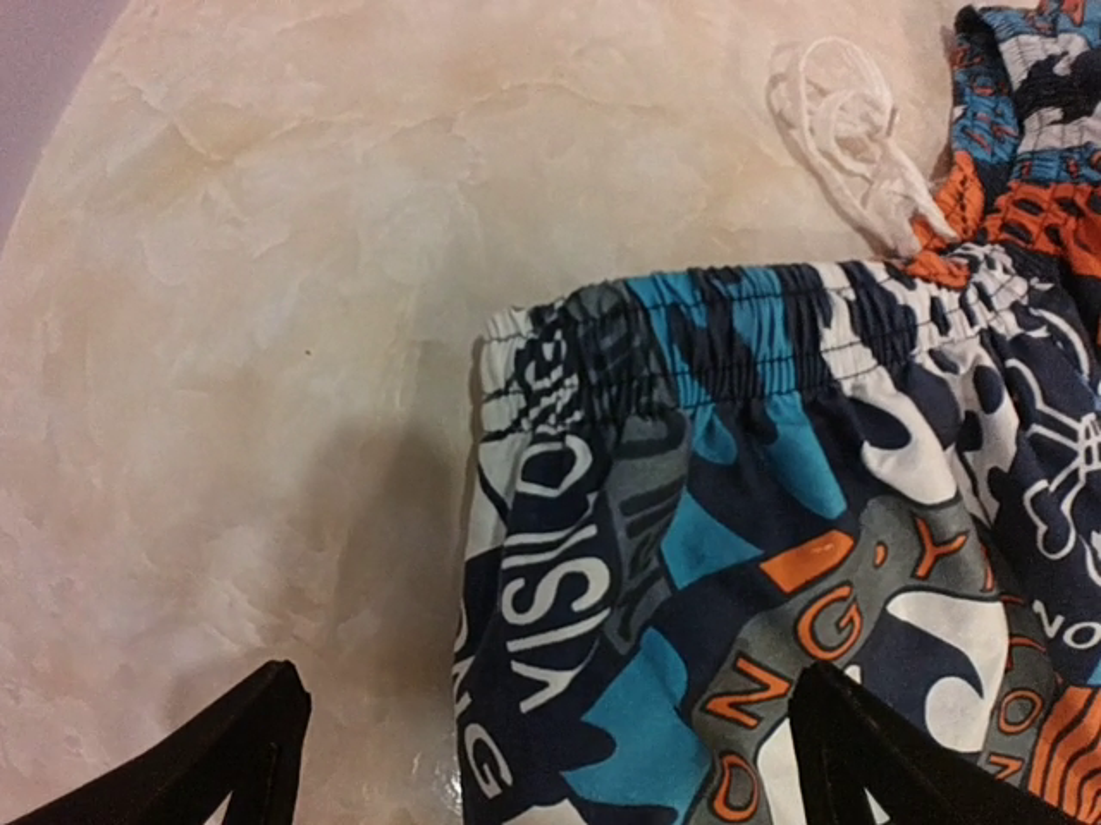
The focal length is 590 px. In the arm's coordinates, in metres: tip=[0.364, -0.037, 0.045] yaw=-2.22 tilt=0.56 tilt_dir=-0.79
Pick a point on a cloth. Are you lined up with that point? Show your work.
Cloth: pixel (754, 473)
Going straight down, the gripper lands at: (548, 706)
Gap right in the picture ≈ 0.043 m
Gap up in the picture ≈ 0.040 m
Picture right, in the arm's axes = (cos(yaw), sin(yaw)) = (cos(-2.22), sin(-2.22)) = (-0.605, -0.797)
Picture up, in the arm's axes = (-sin(yaw), cos(yaw)) = (0.797, -0.605)
Move = gap right × picture right + gap up × picture up = 0.043 × (-0.605, -0.797) + 0.040 × (0.797, -0.605) = (0.006, -0.058) m
Target = tip + move = (0.364, -0.037) + (0.006, -0.058) = (0.370, -0.095) m
Distance to move = √(0.006² + (-0.058)²) = 0.058 m
Lined up (within 0.02 m)? 0.058 ≥ 0.02, so no
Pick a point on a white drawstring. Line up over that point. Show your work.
White drawstring: pixel (843, 124)
Going straight down, the gripper lands at: (548, 706)
Gap right in the picture ≈ 0.100 m
Gap up in the picture ≈ 0.151 m
Picture right, in the arm's axes = (cos(yaw), sin(yaw)) = (cos(-2.22), sin(-2.22)) = (-0.605, -0.797)
Picture up, in the arm's axes = (-sin(yaw), cos(yaw)) = (0.797, -0.605)
Move = gap right × picture right + gap up × picture up = 0.100 × (-0.605, -0.797) + 0.151 × (0.797, -0.605) = (0.060, -0.171) m
Target = tip + move = (0.364, -0.037) + (0.060, -0.171) = (0.424, -0.208) m
Distance to move = √(0.060² + (-0.171)²) = 0.181 m
Lined up before the move (within 0.02 m)? 0.181 ≥ 0.02, so no
